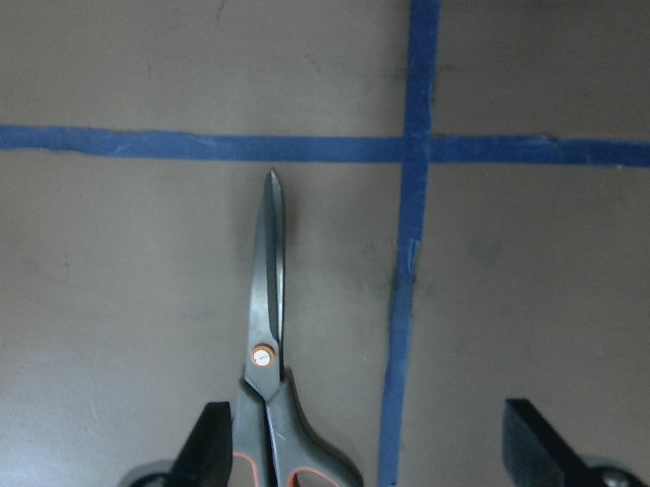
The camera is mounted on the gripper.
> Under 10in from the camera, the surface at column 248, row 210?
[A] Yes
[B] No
[A]
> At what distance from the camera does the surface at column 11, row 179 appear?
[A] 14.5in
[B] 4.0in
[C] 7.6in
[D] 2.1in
[C]
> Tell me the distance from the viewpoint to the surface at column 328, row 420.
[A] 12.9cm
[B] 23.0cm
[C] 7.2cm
[B]
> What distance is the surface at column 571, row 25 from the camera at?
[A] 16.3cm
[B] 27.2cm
[A]
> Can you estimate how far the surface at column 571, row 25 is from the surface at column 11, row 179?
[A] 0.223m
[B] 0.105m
[A]
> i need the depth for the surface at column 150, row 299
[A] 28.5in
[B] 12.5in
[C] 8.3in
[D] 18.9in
[C]
